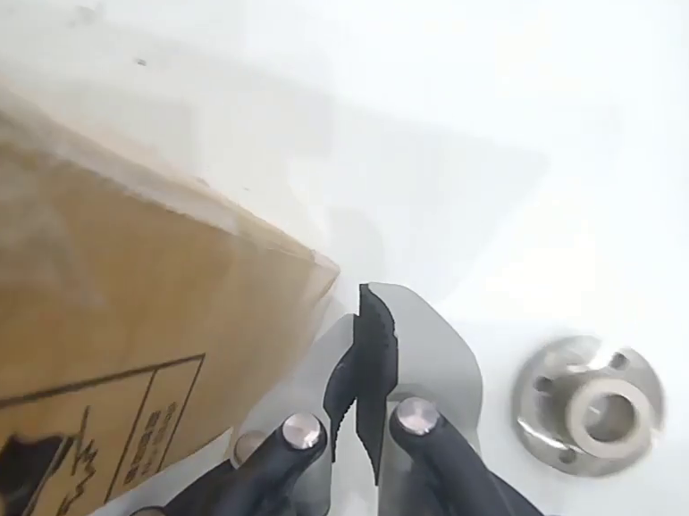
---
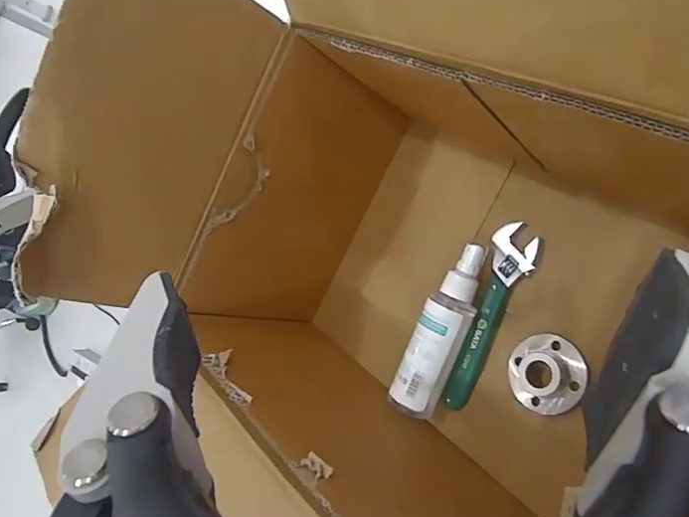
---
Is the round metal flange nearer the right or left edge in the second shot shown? right
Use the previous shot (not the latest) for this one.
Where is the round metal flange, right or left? right
